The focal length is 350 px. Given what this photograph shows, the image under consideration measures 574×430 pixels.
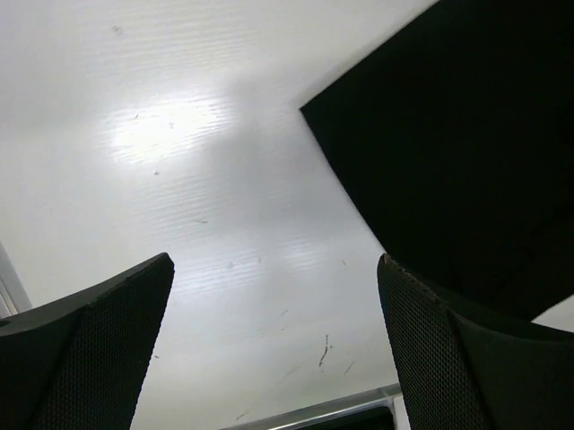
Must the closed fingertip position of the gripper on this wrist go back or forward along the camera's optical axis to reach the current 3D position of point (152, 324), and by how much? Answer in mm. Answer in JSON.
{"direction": "back", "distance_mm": 24}

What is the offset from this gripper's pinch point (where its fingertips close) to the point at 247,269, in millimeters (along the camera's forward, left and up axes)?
(195, 33, -33)

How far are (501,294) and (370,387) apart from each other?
180mm

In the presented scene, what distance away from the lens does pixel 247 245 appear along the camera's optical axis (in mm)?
337

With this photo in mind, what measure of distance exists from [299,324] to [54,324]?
314 millimetres

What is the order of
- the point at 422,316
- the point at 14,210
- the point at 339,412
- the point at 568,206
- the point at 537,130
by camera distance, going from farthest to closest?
the point at 339,412, the point at 568,206, the point at 537,130, the point at 14,210, the point at 422,316

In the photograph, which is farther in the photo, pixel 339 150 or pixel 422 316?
pixel 339 150

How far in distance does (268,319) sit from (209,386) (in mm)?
102

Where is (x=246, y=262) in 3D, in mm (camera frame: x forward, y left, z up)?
(342, 40, -43)

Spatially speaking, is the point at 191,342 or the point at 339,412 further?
the point at 339,412

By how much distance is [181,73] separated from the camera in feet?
0.94

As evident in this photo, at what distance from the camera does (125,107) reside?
0.950ft

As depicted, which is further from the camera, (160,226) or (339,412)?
(339,412)

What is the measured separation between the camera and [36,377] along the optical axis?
68 mm

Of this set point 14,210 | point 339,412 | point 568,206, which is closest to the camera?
point 14,210

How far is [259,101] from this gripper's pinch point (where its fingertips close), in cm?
19.2

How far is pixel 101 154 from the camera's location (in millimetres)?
298

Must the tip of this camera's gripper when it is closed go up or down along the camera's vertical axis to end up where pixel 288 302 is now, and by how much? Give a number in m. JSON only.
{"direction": "down", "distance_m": 0.069}

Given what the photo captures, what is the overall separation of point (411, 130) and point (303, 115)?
10.0 centimetres

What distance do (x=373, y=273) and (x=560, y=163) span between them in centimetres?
21.6

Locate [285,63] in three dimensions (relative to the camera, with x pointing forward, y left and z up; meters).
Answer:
(0.295, 0.001, 0.130)

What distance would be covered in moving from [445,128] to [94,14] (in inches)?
12.12

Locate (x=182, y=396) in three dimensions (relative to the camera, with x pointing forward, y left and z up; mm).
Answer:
(378, 113, -193)

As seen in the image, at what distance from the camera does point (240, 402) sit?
1.279ft

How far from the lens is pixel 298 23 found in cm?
28.7

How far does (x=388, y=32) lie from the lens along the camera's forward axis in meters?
0.30

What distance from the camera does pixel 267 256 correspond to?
13.49 inches
